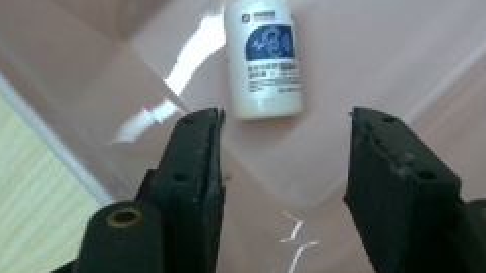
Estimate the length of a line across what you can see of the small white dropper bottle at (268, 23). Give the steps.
Actual size: about 2.8 cm
Opposite edges: (226, 27), (291, 21)
Size in pixels = sqrt((291 - 226)^2 + (27 - 21)^2) = 65 px
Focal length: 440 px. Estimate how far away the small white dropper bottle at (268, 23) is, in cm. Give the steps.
Distance = focal length * actual size / size in pixels = 440 * 2.8 / 65 = 19.0 cm
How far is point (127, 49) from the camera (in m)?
0.212
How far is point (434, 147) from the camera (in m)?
0.208
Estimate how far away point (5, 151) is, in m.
0.228
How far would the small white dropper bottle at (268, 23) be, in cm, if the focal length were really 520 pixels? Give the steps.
Distance = focal length * actual size / size in pixels = 520 * 2.8 / 65 = 22.4 cm
